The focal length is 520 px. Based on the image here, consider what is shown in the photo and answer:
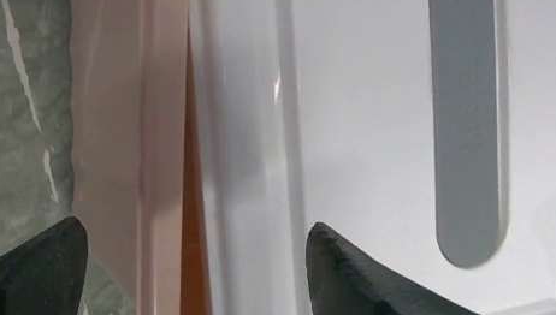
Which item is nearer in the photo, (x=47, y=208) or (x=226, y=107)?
(x=226, y=107)

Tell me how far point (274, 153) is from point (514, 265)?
4.87 inches

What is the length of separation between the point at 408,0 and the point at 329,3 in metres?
0.035

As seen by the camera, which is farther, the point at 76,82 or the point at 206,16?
the point at 76,82

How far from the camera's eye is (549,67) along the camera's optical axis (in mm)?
217

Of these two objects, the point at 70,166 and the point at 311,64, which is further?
the point at 70,166

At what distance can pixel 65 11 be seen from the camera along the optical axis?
0.888ft

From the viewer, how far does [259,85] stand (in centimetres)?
16.5

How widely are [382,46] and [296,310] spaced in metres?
0.097

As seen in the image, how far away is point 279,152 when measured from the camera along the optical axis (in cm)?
17.1

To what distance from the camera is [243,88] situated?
0.163m

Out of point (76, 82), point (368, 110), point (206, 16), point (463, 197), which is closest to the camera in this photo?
point (206, 16)

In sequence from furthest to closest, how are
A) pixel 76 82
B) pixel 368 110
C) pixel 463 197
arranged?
pixel 76 82
pixel 463 197
pixel 368 110

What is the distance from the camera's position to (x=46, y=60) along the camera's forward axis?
0.268 metres

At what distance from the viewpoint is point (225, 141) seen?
0.164 m

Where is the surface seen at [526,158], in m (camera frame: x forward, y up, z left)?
(0.223, 0.000, -0.100)

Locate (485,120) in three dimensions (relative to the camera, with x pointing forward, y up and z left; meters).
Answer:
(0.215, 0.014, -0.081)

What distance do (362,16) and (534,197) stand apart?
11.1 cm

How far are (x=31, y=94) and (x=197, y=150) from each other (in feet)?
0.493

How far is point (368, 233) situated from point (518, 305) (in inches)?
3.38

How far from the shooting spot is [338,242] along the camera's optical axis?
122 millimetres

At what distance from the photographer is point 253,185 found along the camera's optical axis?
169mm

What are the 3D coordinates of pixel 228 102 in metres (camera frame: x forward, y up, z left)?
(0.162, 0.017, 0.016)
